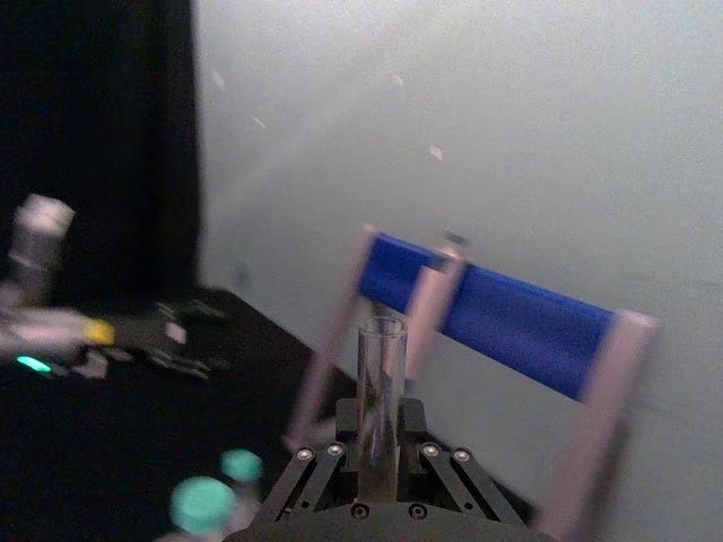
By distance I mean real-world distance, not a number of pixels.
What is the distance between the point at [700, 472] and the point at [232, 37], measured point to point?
~97.4 centimetres.
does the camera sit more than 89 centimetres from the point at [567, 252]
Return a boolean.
False
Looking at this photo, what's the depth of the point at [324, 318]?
~75.4 centimetres.
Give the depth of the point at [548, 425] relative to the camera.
~47.2 centimetres.
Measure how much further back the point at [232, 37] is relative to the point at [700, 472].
~50.3 centimetres.
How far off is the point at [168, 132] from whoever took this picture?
~99.1 centimetres.
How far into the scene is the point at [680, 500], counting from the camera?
~38.8 centimetres.
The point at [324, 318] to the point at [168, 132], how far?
~58.7 centimetres.
